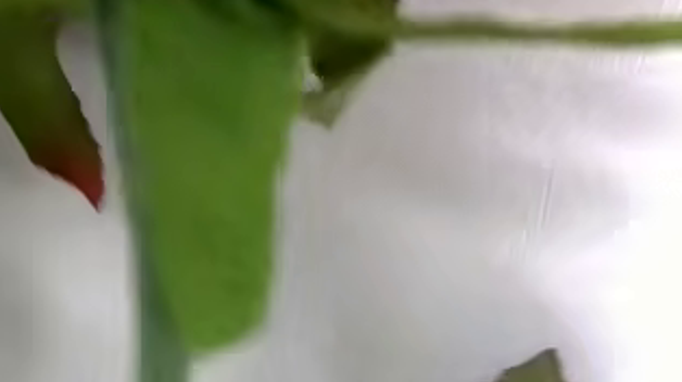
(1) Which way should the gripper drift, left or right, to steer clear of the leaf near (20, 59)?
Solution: right
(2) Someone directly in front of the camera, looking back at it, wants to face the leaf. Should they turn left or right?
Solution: right
